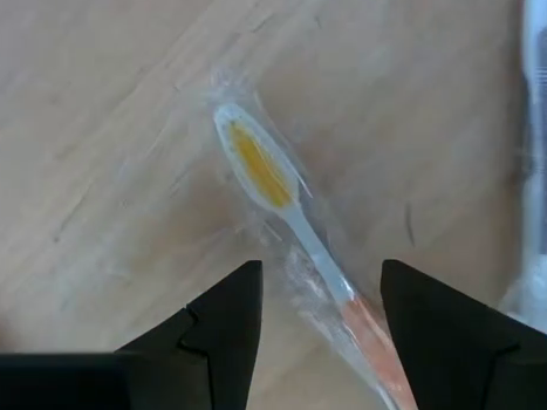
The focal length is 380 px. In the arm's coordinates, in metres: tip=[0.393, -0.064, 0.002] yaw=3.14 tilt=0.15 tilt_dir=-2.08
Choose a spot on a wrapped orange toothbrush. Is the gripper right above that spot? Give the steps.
Wrapped orange toothbrush: pixel (312, 246)
Going straight down, the gripper lands at: (319, 271)
Error right in the image ≈ -0.003 m
Error up in the image ≈ 0.007 m
Image right, in the arm's axes = (cos(yaw), sin(yaw)) = (cos(3.14), sin(3.14)) = (-1.000, 0.002)
Image up, in the arm's axes = (-sin(yaw), cos(yaw)) = (-0.002, -1.000)
Move = error right × image right + error up × image up = -0.003 × (-1.000, 0.002) + 0.007 × (-0.002, -1.000) = (0.003, -0.007) m
Target = tip + move = (0.393, -0.064) + (0.003, -0.007) = (0.396, -0.071) m
Length of the move = √(0.003² + (-0.007)²) = 0.008 m
Lined up (within 0.02 m)? 0.008 < 0.02, so yes
